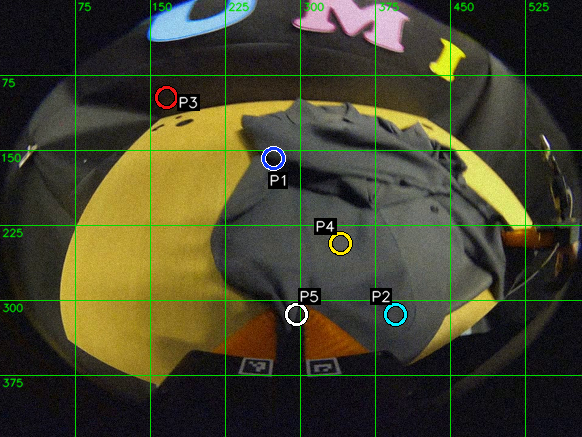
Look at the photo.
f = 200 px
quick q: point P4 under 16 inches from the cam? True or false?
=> true
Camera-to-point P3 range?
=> 16.0 inches
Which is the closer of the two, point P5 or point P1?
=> point P5
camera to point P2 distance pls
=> 5.4 inches
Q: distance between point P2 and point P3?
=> 30.8 inches
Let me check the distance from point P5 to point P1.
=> 8.7 inches
